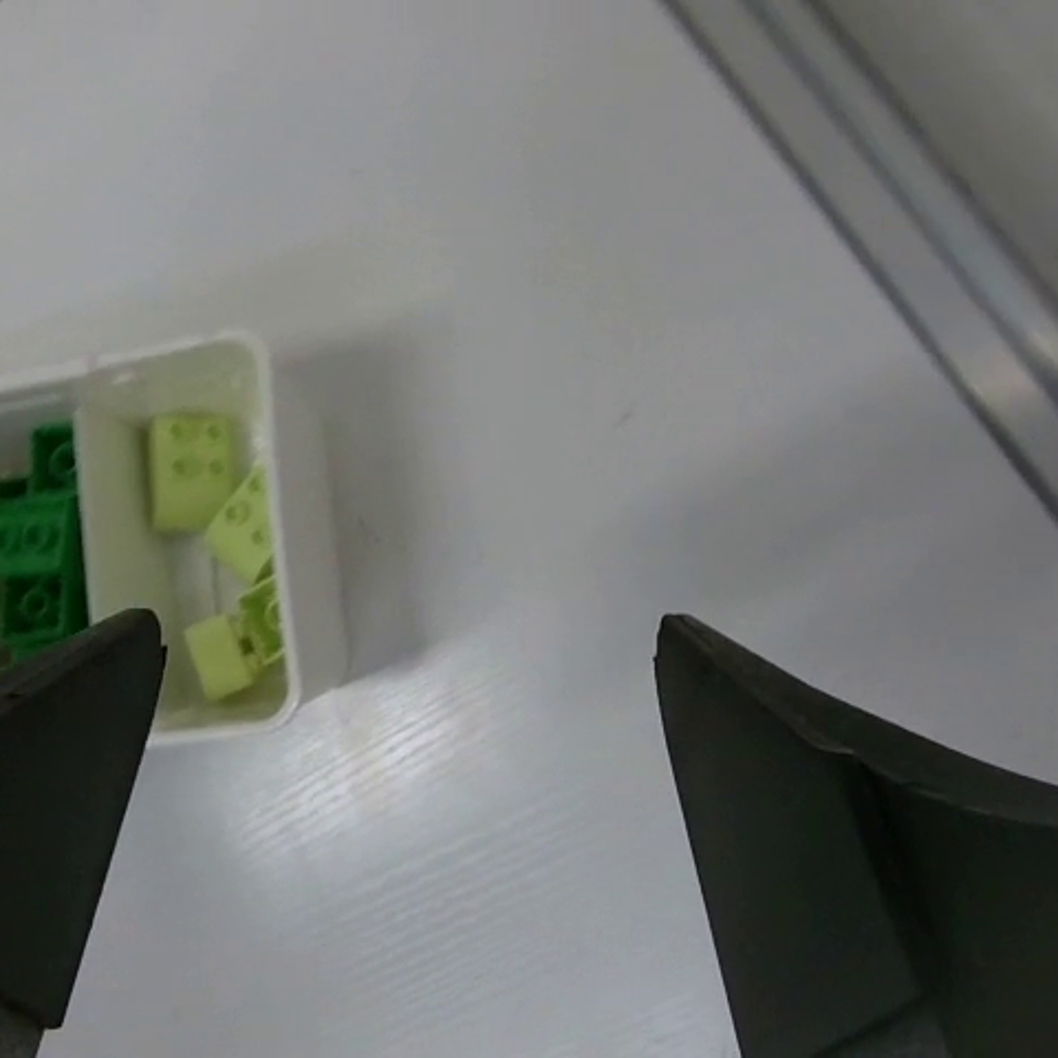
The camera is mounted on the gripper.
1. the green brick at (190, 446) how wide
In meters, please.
About 0.035 meters.
